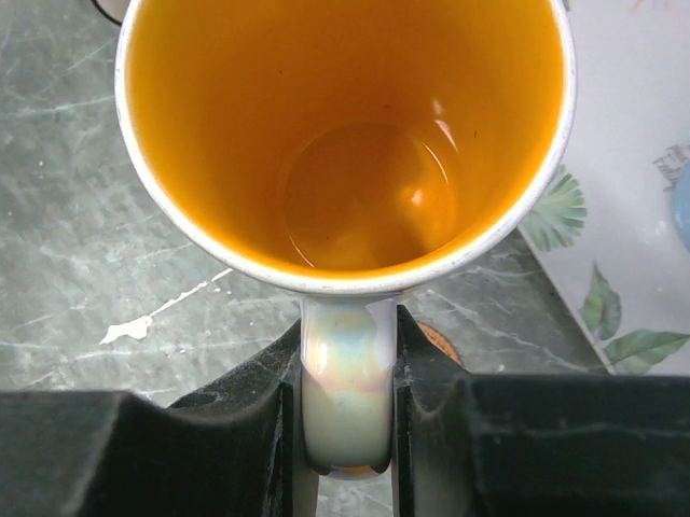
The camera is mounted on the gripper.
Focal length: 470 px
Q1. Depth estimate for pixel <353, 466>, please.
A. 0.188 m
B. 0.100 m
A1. B. 0.100 m

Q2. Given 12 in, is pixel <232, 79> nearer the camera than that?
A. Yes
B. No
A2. A. Yes

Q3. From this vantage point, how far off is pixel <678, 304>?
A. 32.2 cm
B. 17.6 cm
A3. A. 32.2 cm

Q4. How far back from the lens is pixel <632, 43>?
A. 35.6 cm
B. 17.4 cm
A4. A. 35.6 cm

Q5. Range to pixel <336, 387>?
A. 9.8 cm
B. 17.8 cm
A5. A. 9.8 cm

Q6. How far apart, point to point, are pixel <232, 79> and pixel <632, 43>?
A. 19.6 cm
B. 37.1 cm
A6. B. 37.1 cm

